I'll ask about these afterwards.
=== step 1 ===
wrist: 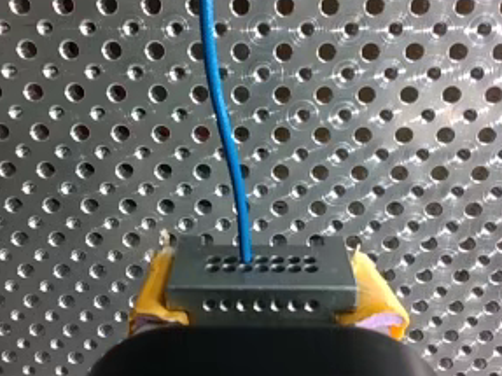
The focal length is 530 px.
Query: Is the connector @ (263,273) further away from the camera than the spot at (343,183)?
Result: No.
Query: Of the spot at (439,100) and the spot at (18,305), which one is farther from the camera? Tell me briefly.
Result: Probably the spot at (18,305).
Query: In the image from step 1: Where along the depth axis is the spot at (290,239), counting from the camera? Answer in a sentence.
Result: It's 0.284 m away.
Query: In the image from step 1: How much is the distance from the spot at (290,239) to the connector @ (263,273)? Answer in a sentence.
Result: I get 0.171 m.
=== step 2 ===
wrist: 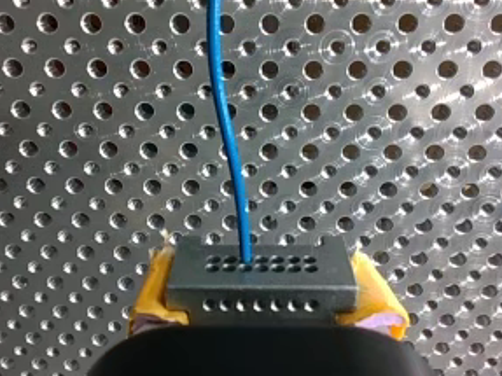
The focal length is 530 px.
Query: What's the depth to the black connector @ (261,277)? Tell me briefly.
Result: Estimated at 0.113 m.
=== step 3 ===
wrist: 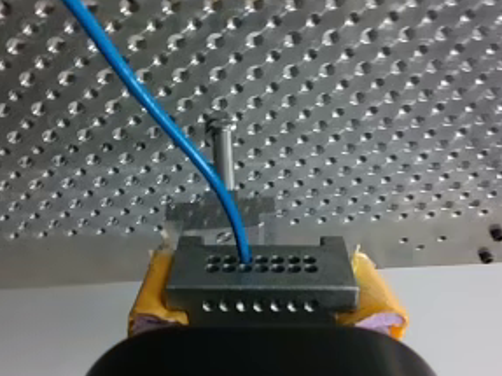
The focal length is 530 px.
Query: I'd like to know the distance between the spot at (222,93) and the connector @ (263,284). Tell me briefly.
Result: approx 0.203 m
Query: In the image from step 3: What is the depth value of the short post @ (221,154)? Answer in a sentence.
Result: It's about 0.301 m away.
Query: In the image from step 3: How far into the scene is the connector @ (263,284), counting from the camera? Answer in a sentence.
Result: It's roughly 0.111 m from the lens.
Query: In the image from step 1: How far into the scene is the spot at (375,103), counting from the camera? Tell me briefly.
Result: Approximately 0.255 m.
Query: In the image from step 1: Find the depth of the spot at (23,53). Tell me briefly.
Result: 0.252 m, roughly.
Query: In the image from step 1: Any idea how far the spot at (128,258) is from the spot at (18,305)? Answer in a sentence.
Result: I'd say 0.073 m.
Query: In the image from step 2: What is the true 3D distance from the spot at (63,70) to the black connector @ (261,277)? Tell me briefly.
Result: About 0.183 m.
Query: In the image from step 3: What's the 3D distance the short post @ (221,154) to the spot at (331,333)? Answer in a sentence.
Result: That's roughly 0.225 m.
